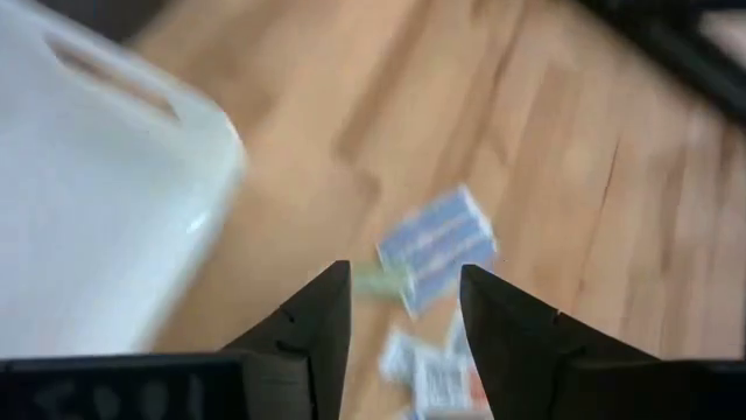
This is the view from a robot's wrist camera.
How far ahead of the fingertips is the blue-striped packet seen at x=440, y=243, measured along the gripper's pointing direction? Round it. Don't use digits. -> Fifteen centimetres
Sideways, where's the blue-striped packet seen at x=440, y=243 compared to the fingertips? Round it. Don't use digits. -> Right three centimetres
